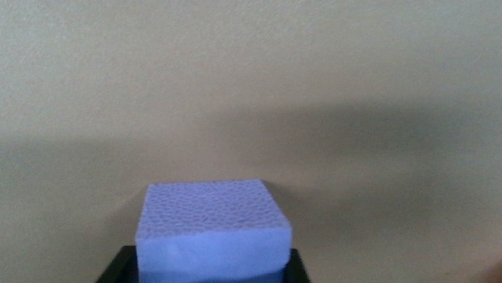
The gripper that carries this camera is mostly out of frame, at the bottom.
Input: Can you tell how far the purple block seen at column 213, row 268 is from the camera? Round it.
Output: ~5 inches
